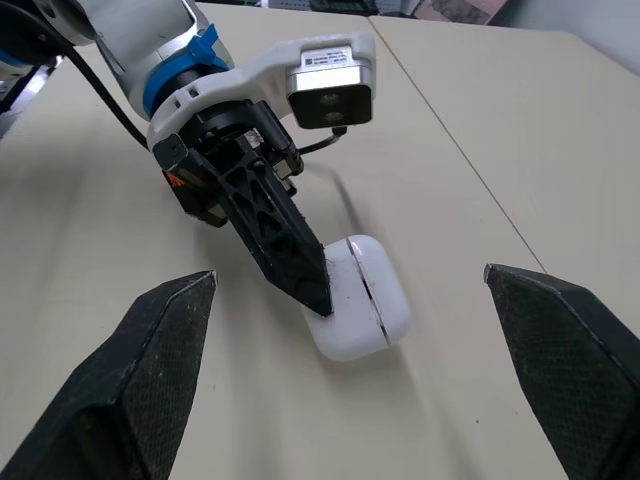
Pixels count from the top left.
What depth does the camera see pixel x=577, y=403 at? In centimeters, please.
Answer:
6.8
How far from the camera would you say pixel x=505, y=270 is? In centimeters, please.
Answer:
9.7
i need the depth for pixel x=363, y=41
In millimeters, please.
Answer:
180
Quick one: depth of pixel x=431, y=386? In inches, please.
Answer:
8.1
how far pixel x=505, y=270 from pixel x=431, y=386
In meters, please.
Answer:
0.130
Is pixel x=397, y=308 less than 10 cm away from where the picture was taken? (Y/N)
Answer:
N.
